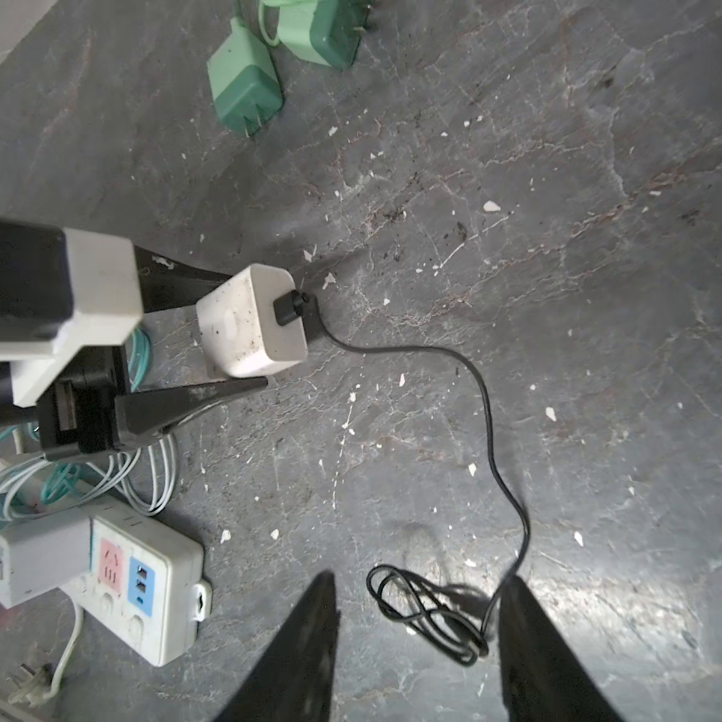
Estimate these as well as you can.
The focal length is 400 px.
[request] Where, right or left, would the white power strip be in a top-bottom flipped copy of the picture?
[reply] Left.
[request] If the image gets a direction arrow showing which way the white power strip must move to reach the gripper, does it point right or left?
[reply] Right.
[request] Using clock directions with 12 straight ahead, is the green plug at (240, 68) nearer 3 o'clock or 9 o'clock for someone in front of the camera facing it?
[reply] 3 o'clock.
